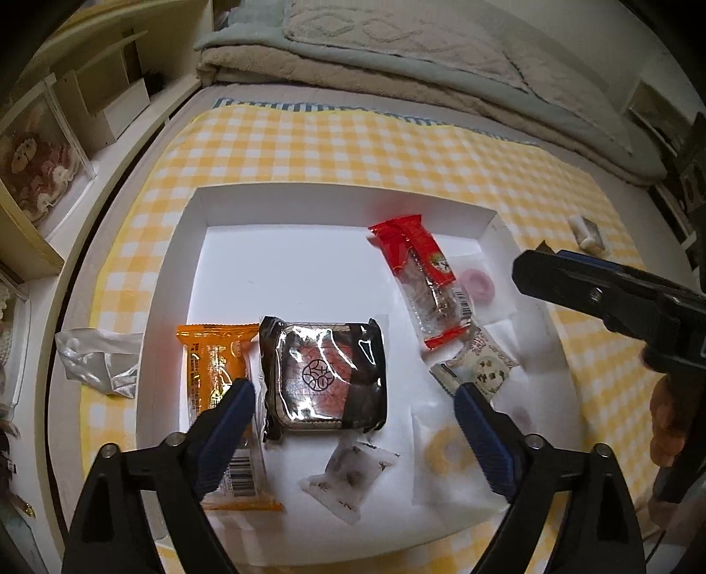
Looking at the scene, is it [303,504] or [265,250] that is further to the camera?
[265,250]

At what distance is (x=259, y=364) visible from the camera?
18.5cm

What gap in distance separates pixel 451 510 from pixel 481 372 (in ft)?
0.364

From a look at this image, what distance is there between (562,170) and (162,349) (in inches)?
29.94

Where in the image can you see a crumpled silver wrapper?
(97, 361)

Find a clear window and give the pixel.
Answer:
[324,375]

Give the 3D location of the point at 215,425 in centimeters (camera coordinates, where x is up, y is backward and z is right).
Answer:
(-3.8, -7.5, -4.4)

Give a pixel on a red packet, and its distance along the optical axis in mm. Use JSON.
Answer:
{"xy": [419, 273], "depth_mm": 223}

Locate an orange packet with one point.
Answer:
(220,388)

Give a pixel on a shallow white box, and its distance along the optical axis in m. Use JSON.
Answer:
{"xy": [335, 194], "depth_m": 0.232}

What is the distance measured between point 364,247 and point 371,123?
268 millimetres

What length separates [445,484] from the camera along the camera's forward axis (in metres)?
0.165

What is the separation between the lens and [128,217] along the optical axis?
0.212 m

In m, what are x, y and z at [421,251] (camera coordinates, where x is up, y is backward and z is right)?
(0.050, -0.230, 0.059)

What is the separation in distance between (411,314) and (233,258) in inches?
6.39

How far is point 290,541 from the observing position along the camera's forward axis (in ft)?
0.432

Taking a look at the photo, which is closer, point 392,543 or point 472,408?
point 472,408

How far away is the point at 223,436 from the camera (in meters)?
0.076

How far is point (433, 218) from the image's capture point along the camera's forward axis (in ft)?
0.875

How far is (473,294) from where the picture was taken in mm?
252

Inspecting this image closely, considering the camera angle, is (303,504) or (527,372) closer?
(303,504)

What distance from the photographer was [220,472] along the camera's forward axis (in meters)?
0.071
